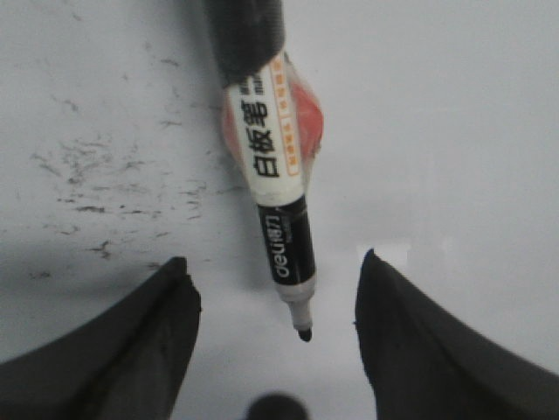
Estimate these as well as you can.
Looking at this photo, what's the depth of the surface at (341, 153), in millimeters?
141 millimetres

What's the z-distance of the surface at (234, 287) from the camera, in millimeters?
162 millimetres

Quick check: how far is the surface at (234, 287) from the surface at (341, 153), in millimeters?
65 millimetres

